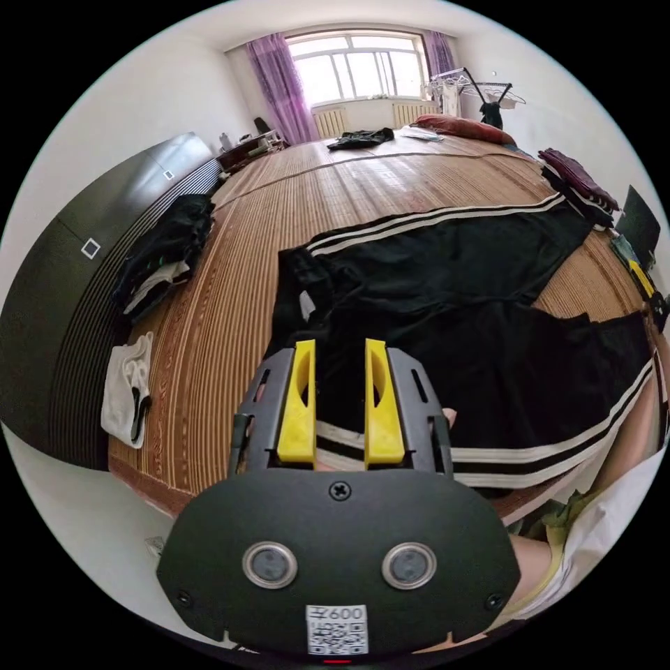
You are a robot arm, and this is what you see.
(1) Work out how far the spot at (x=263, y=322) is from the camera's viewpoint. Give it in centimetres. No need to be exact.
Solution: About 41 centimetres.
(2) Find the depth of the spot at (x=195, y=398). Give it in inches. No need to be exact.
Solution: About 14 inches.
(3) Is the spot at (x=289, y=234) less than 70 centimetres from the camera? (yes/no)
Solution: Yes.
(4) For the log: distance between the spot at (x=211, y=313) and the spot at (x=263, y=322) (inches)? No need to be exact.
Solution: About 8 inches.
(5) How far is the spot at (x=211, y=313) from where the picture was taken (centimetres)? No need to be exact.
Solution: About 47 centimetres.
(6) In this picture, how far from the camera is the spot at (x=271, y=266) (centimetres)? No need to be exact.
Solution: About 50 centimetres.
